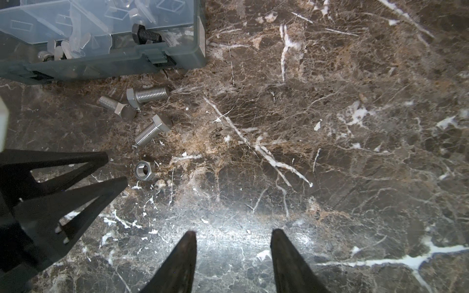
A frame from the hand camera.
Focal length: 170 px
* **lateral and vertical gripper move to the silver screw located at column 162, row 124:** left by 91 millimeters; up by 18 millimeters
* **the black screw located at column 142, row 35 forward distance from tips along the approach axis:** 196 millimeters
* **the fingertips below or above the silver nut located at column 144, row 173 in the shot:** below
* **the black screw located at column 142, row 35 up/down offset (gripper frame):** up by 113 millimeters
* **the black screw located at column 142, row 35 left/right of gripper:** left
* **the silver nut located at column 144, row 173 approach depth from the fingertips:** 123 millimeters
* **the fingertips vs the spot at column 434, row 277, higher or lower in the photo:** higher
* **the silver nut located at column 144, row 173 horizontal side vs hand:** left
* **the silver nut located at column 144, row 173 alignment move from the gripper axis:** left by 125 millimeters; down by 46 millimeters
